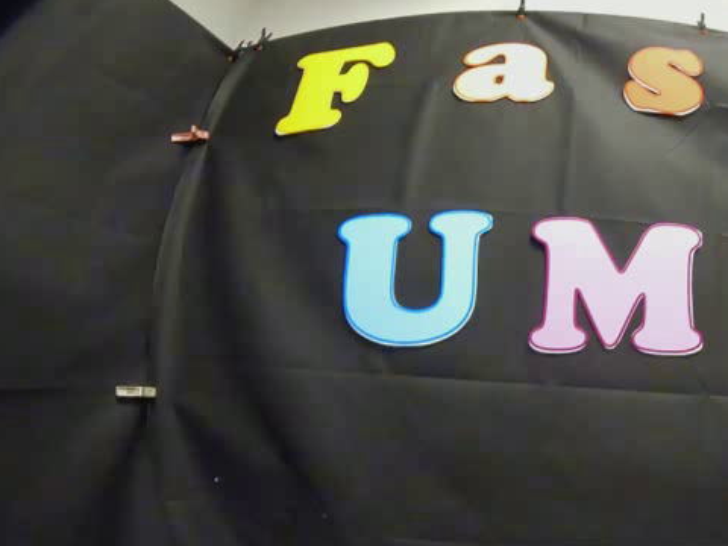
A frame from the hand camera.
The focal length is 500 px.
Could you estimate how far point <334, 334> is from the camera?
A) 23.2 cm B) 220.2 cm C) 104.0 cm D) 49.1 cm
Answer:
C) 104.0 cm
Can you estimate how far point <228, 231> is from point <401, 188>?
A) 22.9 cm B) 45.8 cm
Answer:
B) 45.8 cm
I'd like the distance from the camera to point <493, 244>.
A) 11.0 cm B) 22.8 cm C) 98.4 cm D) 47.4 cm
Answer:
C) 98.4 cm
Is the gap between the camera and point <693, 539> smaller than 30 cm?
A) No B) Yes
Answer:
A) No
